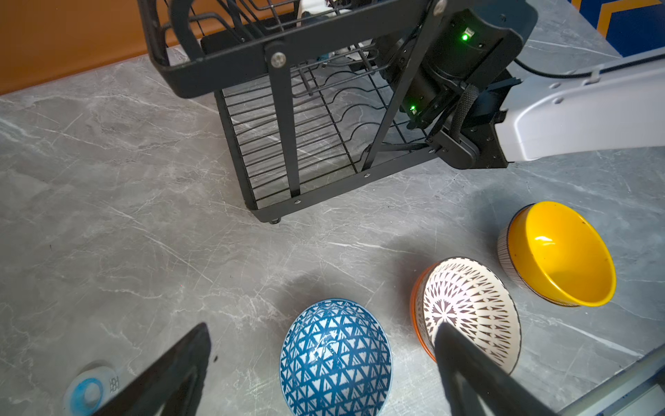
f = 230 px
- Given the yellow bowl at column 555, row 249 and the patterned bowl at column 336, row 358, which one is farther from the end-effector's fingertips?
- the yellow bowl
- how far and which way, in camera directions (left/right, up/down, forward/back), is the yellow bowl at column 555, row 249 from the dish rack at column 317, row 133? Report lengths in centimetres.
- right: 31 centimeters / down: 16 centimeters / back: 8 centimeters
